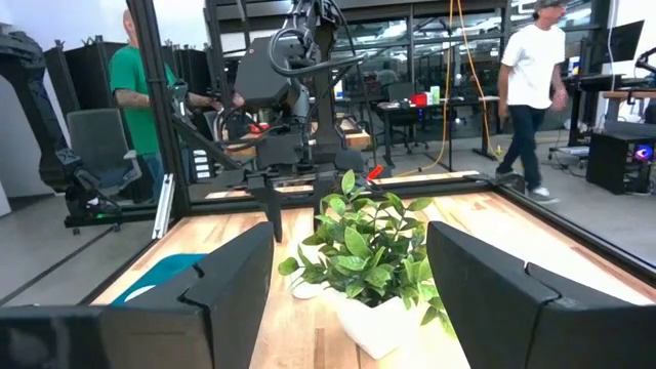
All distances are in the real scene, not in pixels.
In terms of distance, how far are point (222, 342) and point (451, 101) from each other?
14.545 ft

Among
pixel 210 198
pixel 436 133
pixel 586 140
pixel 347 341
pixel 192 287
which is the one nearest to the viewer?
pixel 192 287

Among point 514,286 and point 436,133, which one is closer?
point 514,286

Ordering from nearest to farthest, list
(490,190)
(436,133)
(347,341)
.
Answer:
(347,341), (490,190), (436,133)

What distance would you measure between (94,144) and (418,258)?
3.497 meters

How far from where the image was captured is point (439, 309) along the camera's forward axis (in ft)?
1.048

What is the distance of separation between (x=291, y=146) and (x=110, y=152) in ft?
10.843

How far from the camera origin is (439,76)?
4.110 meters

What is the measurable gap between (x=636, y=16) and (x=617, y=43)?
373mm

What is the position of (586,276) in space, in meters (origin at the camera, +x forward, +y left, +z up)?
(0.429, -0.339, -0.119)

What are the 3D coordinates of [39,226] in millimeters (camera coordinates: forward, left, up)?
(3245, 2807, -407)

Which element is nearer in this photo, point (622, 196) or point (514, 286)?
point (514, 286)

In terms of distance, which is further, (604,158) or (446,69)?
(446,69)

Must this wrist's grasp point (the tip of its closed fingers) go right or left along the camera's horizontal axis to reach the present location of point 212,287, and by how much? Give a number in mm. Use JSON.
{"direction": "left", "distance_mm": 32}

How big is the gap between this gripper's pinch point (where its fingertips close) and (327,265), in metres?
0.216

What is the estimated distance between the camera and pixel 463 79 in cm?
411.2

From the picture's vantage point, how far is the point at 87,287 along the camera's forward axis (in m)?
1.958

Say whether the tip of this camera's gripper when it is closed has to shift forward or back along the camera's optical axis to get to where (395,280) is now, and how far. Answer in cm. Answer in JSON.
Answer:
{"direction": "forward", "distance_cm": 19.9}

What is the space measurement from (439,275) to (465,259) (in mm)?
16

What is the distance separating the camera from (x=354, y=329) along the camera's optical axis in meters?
0.334

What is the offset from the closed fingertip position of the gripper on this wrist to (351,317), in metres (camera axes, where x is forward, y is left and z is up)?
(0.217, -0.014, -0.111)

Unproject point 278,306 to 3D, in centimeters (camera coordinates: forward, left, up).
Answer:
(42.8, 6.1, -15.7)

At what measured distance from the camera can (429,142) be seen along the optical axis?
4711mm

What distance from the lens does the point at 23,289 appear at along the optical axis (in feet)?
6.862

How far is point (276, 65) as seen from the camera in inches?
14.20

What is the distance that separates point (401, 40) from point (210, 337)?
14.566 feet

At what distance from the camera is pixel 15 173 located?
3664 millimetres
